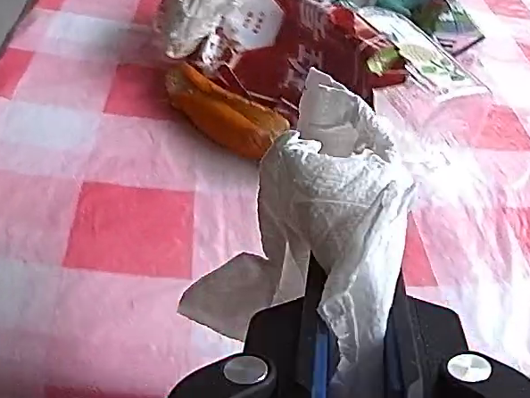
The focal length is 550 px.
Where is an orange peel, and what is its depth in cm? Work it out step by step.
Position in the image: (223, 114)
Endpoints: (209, 140), (232, 90)
Apparent size = sqrt((232 - 209)**2 + (140 - 90)**2) = 55 px
Physical size ~ 2.9 cm
Distance = focal length * physical size / apparent size = 550 * 2.9 / 55 = 29.0 cm
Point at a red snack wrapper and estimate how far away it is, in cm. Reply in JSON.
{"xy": [312, 52], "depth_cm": 31.2}
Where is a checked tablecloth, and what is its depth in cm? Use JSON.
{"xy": [134, 221], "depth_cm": 23.6}
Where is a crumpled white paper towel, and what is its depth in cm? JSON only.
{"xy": [339, 203], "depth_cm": 10.7}
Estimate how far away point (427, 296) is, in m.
0.24
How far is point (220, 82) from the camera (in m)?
0.31
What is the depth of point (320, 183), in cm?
11.1
